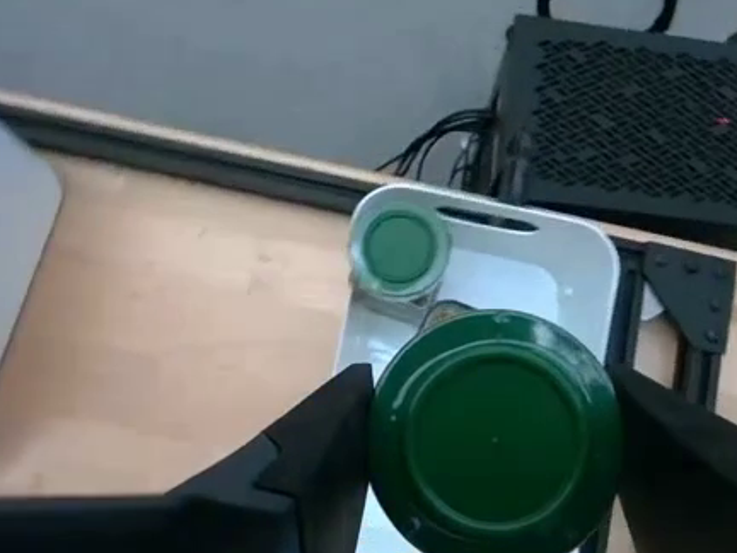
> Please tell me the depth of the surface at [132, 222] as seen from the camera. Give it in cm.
37.5 cm
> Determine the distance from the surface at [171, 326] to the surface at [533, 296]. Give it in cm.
22.9 cm
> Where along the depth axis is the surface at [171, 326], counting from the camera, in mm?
363 mm
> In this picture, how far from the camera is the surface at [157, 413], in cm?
35.5 cm
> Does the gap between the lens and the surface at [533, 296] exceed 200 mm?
yes
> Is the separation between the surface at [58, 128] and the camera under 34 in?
yes
